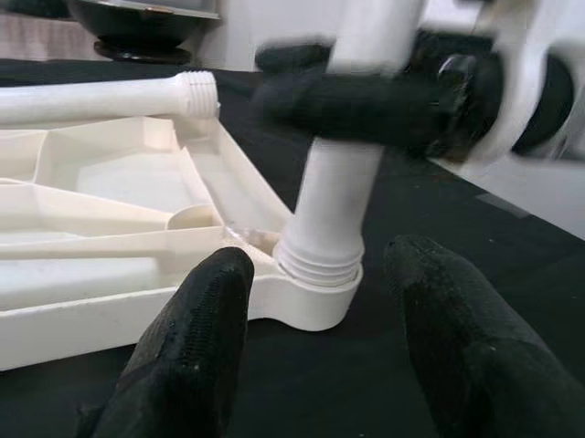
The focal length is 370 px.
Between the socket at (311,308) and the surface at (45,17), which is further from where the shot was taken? surface at (45,17)
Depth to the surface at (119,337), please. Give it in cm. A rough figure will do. 20
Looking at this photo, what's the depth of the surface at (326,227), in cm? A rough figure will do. 22
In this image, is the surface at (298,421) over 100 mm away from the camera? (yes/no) yes
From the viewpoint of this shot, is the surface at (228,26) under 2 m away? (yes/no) yes
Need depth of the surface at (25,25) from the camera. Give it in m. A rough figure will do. 0.99
